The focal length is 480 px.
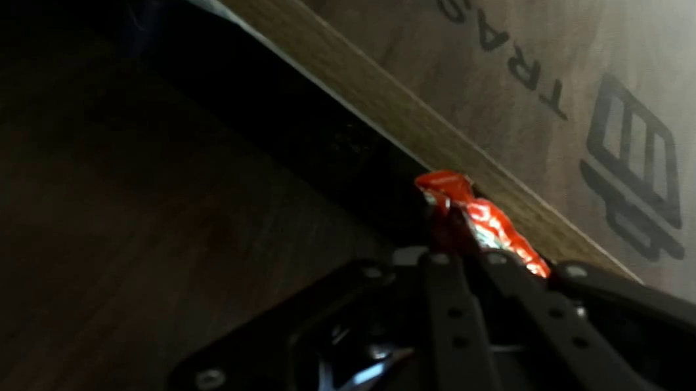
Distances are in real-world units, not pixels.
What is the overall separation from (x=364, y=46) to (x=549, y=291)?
8.1 centimetres

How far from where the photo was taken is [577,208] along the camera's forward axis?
16.1 cm

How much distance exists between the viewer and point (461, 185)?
148 mm

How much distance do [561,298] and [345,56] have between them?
8.4 cm

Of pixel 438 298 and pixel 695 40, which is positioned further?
pixel 695 40

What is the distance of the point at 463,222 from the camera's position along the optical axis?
139mm

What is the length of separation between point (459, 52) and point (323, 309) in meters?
0.10

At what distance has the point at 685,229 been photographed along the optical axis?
0.630ft

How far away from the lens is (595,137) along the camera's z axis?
183 mm

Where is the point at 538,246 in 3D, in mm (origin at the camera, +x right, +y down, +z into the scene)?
(66, 18, 167)

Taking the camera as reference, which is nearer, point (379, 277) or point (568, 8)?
point (379, 277)

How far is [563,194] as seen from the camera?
0.525ft

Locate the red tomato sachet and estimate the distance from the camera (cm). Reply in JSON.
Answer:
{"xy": [501, 231], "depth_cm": 13.9}

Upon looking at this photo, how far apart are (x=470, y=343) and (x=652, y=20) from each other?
0.24 metres

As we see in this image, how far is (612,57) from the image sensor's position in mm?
213

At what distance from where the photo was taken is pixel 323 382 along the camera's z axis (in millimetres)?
106

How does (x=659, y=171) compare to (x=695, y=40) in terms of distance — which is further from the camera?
(x=695, y=40)

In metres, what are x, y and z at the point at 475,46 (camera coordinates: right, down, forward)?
(0.043, -0.051, 0.164)
